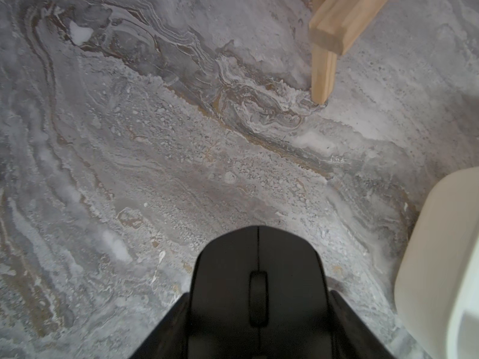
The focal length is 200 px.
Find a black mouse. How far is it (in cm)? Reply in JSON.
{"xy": [256, 255], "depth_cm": 7.9}
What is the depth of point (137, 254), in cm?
17.4
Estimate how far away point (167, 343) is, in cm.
6.5
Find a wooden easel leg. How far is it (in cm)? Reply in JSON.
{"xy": [322, 75], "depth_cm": 15.0}
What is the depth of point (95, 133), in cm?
17.5
